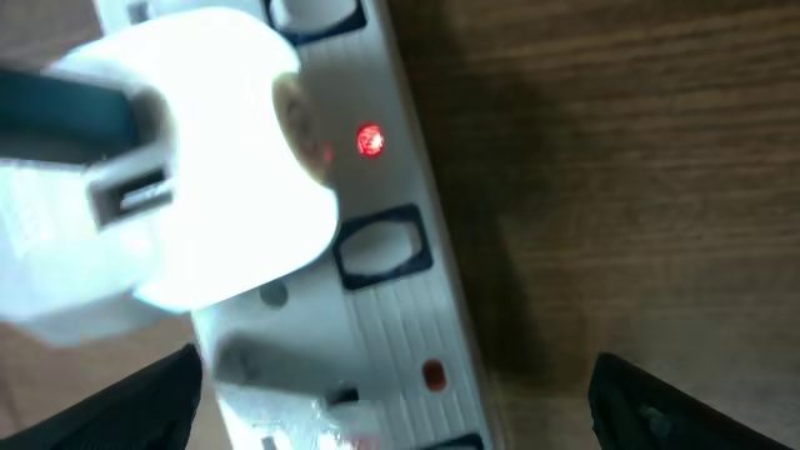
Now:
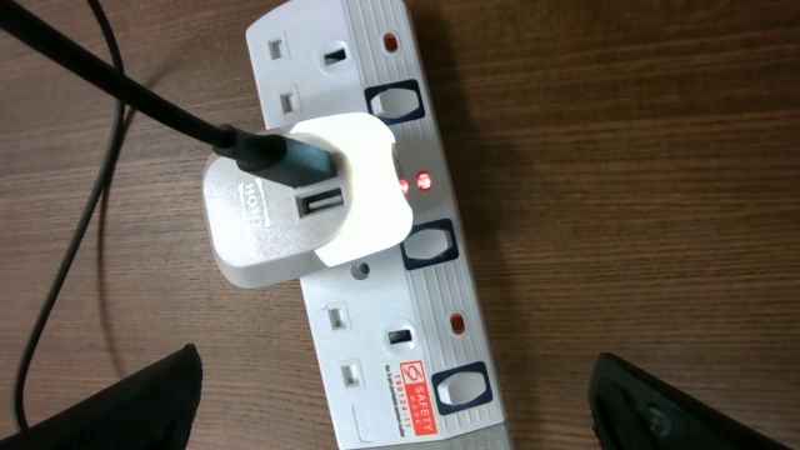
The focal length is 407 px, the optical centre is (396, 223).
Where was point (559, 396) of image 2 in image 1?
out of view
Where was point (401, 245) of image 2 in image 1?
[336, 253]
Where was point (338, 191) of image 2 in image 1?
[161, 172]
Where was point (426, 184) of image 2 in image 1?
[375, 146]
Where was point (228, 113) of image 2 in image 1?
hidden
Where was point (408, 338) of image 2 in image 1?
[354, 397]
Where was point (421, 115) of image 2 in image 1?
[361, 24]
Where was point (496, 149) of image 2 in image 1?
[496, 81]
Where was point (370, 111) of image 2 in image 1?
[269, 20]
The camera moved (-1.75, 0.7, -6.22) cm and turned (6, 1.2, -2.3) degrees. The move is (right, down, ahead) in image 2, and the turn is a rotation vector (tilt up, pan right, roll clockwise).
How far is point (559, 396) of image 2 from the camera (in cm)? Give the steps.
Match in image 1: out of view, so can't triangulate
Estimated depth ~ 16.0 cm
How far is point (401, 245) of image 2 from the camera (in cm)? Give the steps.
Match in image 1: (336, 253)
Lens distortion: small
Corrected for the turn = (336, 253) rotated by (-6, -1.2, 2.3) degrees = (324, 294)
Parallax in x = 324 - 401 = -77 px
Pixels from centre = 324 - 396 = -72 px
Depth = (focal length * move right - pixels from centre * move ahead) / parallax = (407 * (-1.75) - (-72) * (-6.22)) / (-77) = (-712.25 - 447.84) / (-77) = -1160.09 / (-77) = 15.1 cm
